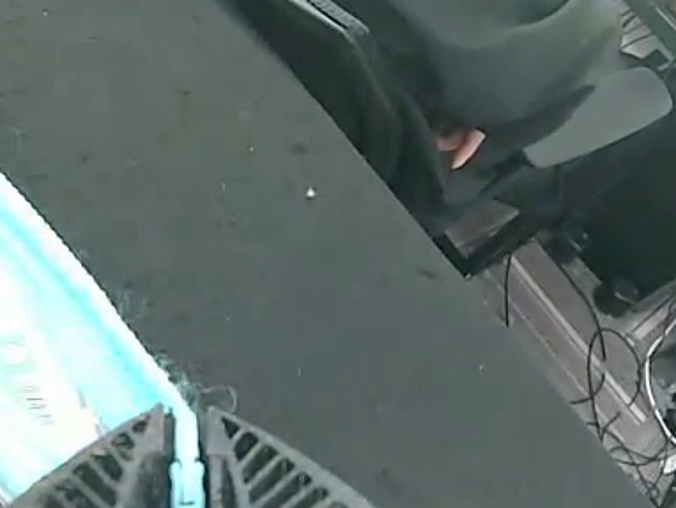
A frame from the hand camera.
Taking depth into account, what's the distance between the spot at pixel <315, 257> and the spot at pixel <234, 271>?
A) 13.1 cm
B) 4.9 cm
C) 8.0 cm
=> B) 4.9 cm
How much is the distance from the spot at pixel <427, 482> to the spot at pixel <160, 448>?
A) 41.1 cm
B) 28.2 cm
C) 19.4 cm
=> B) 28.2 cm
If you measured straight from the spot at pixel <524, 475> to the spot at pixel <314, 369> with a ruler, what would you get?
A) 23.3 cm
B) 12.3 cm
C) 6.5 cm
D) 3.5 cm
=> B) 12.3 cm
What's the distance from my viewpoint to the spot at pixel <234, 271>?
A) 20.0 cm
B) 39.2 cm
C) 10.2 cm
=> B) 39.2 cm
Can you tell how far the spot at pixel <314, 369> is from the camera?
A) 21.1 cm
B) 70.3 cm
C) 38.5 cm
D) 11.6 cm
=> C) 38.5 cm
